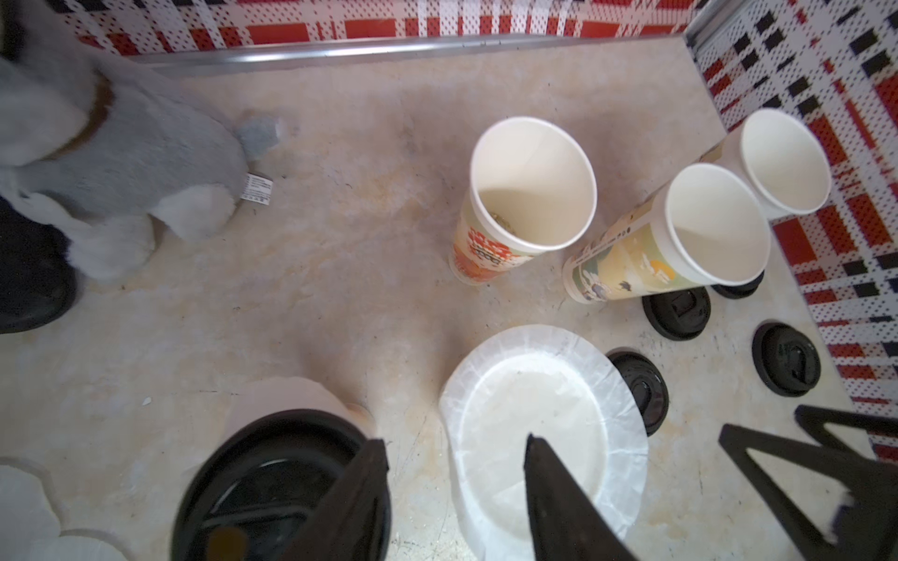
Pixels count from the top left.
- If the grey plush dog tows the cup behind it, which way is the pair heading in the image, right or left? Return JSON.
- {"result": "left"}
- A hand sweeping in sideways from the right side of the frame would come level with which one first, the grey plush dog or the cup? Return JSON.
- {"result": "the cup"}
